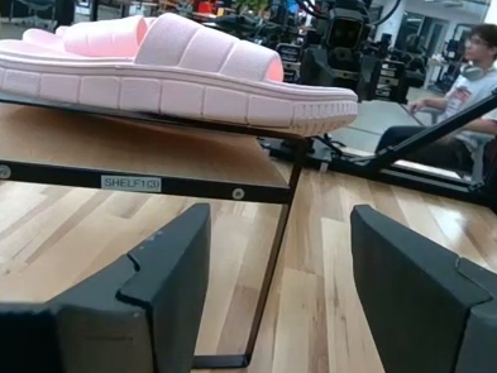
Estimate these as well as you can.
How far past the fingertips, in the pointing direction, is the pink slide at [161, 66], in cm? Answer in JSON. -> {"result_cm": 12.8}
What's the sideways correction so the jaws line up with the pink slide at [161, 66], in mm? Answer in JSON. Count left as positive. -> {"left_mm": 58}
